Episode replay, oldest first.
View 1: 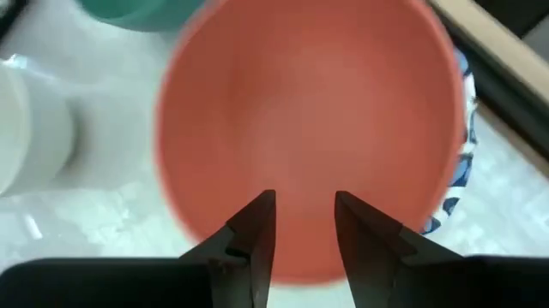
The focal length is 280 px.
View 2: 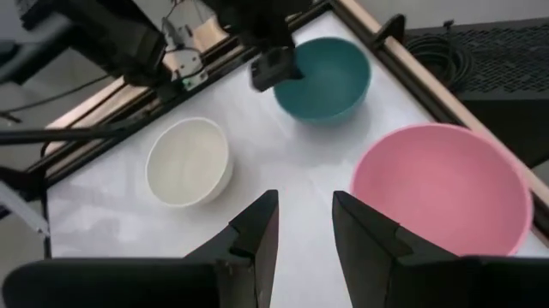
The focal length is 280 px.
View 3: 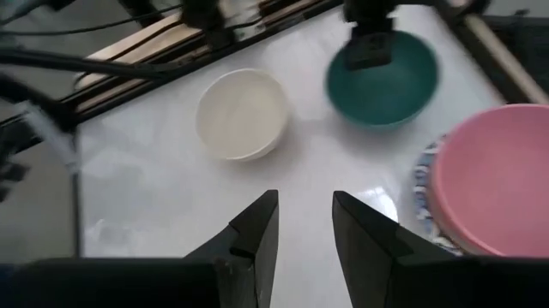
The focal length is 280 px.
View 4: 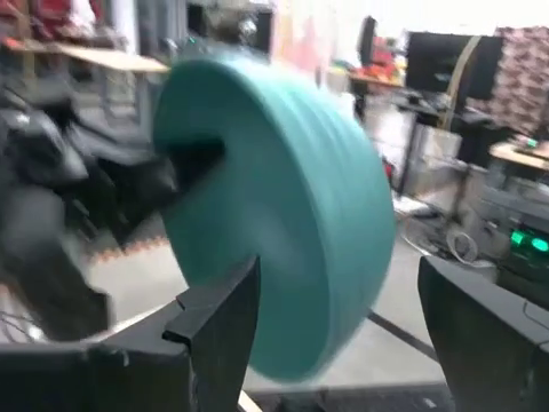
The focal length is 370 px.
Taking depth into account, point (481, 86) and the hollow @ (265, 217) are 110.9in apart.
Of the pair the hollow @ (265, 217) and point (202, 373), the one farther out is the hollow @ (265, 217).
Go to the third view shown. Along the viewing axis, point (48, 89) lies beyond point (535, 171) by 10.4in.
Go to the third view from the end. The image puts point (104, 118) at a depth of 25.1in.
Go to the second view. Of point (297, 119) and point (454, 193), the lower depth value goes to point (454, 193).
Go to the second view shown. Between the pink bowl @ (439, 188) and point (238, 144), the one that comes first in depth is the pink bowl @ (439, 188).
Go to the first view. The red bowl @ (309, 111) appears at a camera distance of 7.9in.
